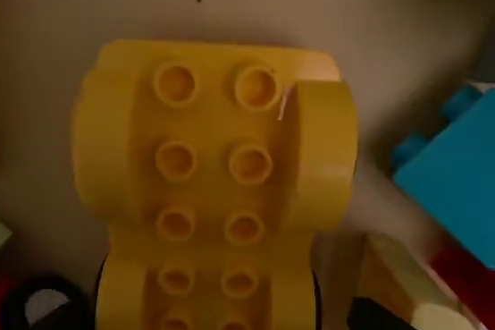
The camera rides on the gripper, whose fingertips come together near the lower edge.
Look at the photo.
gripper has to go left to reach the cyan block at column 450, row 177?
No
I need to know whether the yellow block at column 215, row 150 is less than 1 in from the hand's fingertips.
No
